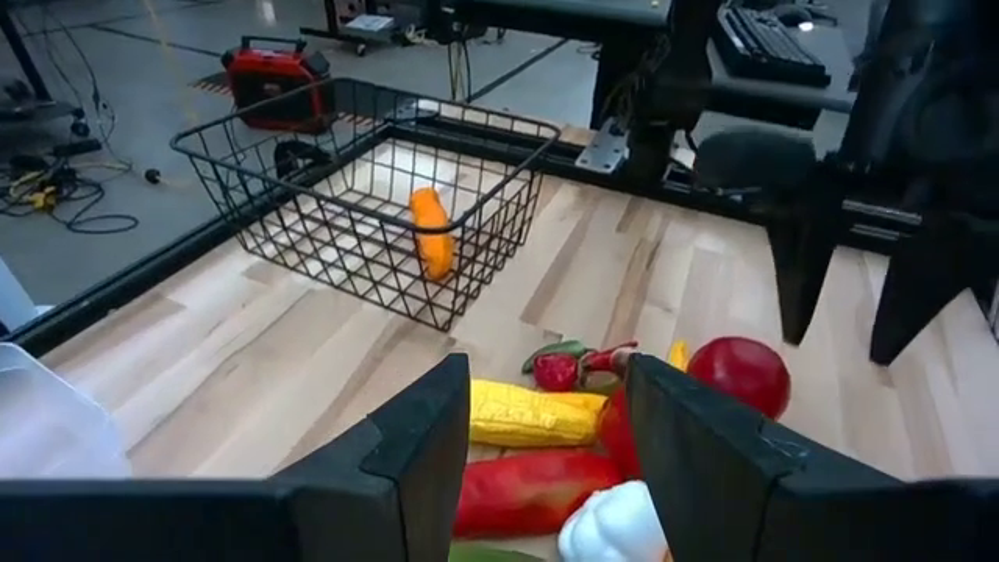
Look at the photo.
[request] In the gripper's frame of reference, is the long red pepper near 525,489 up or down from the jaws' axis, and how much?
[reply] down by 0.156 meters
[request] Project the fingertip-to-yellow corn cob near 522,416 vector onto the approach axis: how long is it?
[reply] 0.187 meters
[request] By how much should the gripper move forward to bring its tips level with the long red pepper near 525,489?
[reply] 0.138 meters
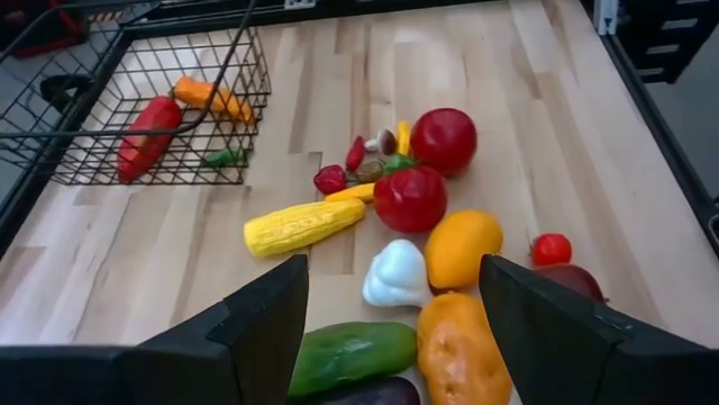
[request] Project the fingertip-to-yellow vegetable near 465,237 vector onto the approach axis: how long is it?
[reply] 0.173 meters
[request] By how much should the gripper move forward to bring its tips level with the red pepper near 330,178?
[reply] 0.274 meters
